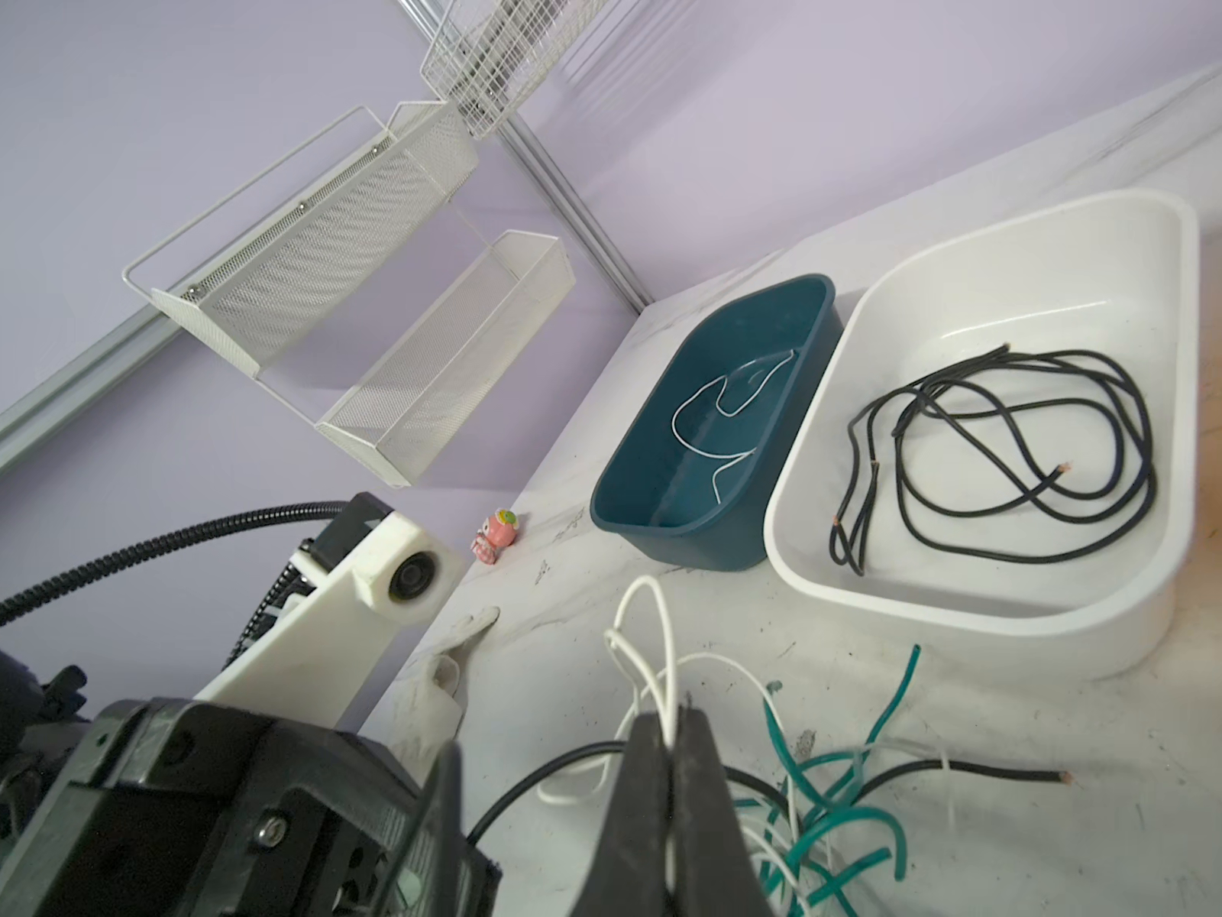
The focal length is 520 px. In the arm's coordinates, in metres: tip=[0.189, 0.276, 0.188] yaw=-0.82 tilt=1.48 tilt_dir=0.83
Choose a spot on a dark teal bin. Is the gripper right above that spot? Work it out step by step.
Dark teal bin: at (656, 504)
Where the gripper would land: below the image
Error right in the image ≈ -0.128 m
Error up in the image ≈ 0.296 m
Image right, in the arm's axes = (cos(yaw), sin(yaw)) = (cos(-0.82), sin(-0.82)) = (0.682, -0.731)
Image up, in the arm's axes = (-sin(yaw), cos(yaw)) = (0.731, 0.682)
Move = error right × image right + error up × image up = -0.128 × (0.682, -0.731) + 0.296 × (0.731, 0.682) = (0.129, 0.295) m
Goal = tip + move = (0.189, 0.276) + (0.129, 0.295) = (0.318, 0.571) m
Length of the move = √(0.129² + 0.295²) = 0.322 m
Lined up (within 0.02 m)? 0.322 ≥ 0.02, so no
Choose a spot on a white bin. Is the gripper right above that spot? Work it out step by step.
White bin: at (1084, 275)
Where the gripper would land: below the image
Error right in the image ≈ 0.195 m
Error up in the image ≈ 0.245 m
Image right, in the arm's axes = (cos(yaw), sin(yaw)) = (cos(-0.82), sin(-0.82)) = (0.682, -0.731)
Image up, in the arm's axes = (-sin(yaw), cos(yaw)) = (0.731, 0.682)
Move = error right × image right + error up × image up = 0.195 × (0.682, -0.731) + 0.245 × (0.731, 0.682) = (0.312, 0.025) m
Goal = tip + move = (0.189, 0.276) + (0.312, 0.025) = (0.501, 0.301) m
Length of the move = √(0.312² + 0.025²) = 0.313 m
Lined up (within 0.02 m)? 0.313 ≥ 0.02, so no
